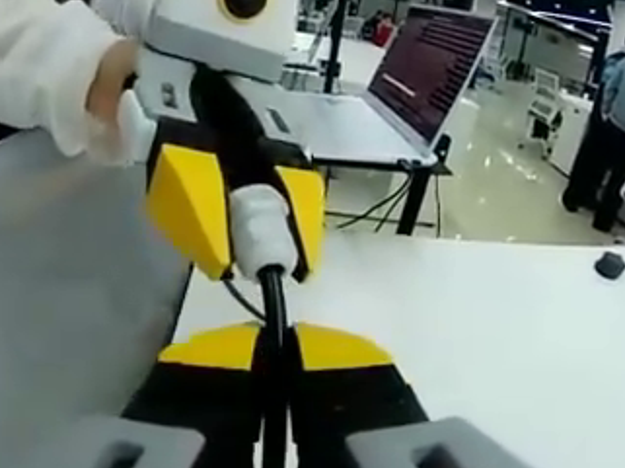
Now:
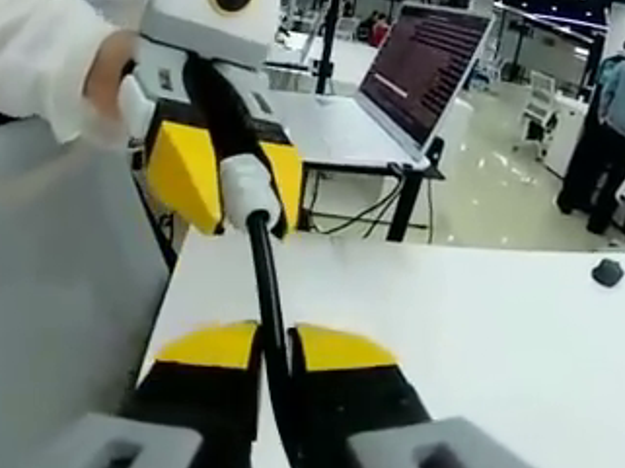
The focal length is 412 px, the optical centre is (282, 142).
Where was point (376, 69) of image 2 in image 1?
[384, 69]
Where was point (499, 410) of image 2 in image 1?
[506, 393]
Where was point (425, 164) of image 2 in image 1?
[433, 160]
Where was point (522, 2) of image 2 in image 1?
[526, 0]
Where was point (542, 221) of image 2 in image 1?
[547, 218]
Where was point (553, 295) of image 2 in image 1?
[556, 289]
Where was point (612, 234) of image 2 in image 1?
[617, 232]
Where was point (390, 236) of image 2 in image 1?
[399, 231]
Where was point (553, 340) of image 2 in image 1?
[558, 328]
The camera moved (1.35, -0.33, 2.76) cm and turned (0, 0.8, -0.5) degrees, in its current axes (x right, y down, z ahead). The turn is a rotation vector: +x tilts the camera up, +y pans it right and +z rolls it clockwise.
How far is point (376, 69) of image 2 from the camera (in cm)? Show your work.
Match in image 1: (384, 69)
Lens distortion: small
Without the rotation = (384, 69) rotated by (0, -0.8, 0.5) degrees = (379, 70)
Shift in x = 379 - 376 = 3 px, too small to triangulate
Estimated depth ~ 84.1 cm
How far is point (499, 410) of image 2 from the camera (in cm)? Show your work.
Match in image 1: (506, 393)
Lens distortion: too large to triangulate
Estimated depth ~ 34.0 cm
